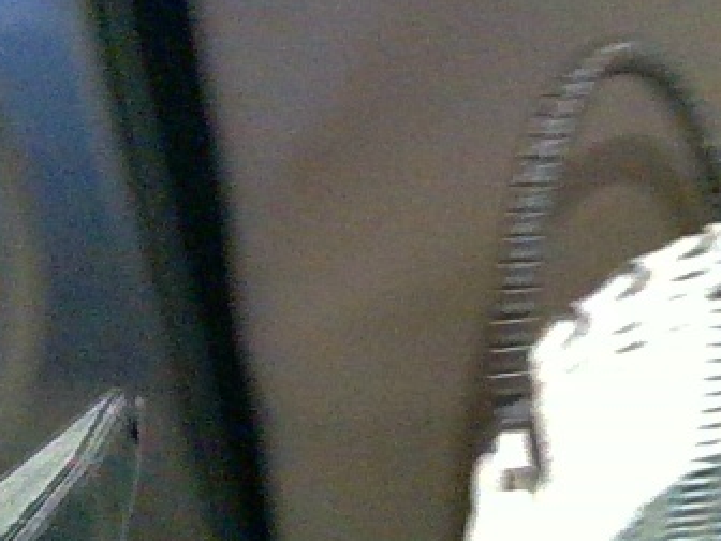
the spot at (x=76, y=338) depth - 14.6 in
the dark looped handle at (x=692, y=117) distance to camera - 11.1 in
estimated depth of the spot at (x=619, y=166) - 13.0 in
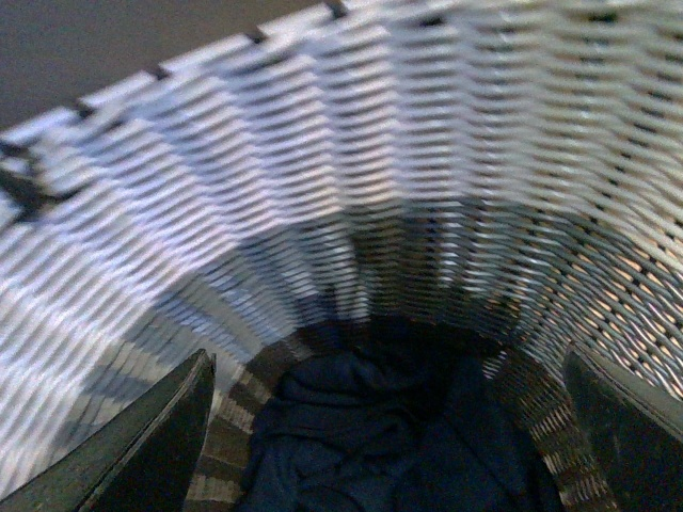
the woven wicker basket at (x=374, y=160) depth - 9.6 in
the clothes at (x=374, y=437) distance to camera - 15.4 in
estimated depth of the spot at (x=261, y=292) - 12.7 in
